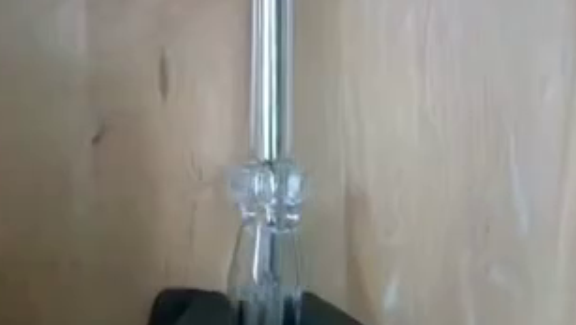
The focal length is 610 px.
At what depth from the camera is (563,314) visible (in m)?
0.108

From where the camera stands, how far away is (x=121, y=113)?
0.267 ft

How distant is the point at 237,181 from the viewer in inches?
3.46

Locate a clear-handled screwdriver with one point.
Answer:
(265, 222)

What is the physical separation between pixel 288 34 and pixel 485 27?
0.103 ft

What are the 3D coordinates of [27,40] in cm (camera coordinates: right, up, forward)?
(-3.4, 1.6, 7.7)

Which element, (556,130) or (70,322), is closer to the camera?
(70,322)

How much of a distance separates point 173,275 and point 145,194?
1.3 centimetres

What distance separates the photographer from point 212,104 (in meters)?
0.086

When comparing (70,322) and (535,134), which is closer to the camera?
(70,322)

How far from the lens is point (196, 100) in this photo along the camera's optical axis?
85 millimetres

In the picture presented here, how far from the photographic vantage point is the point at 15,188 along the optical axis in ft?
0.254

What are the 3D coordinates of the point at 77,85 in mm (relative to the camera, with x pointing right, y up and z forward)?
(-28, 10, 79)

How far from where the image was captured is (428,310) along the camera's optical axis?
99 millimetres

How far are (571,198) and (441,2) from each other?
0.039m

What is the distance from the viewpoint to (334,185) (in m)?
0.092

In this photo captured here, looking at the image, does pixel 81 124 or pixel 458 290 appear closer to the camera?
pixel 81 124

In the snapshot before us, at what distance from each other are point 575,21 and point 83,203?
8.1cm
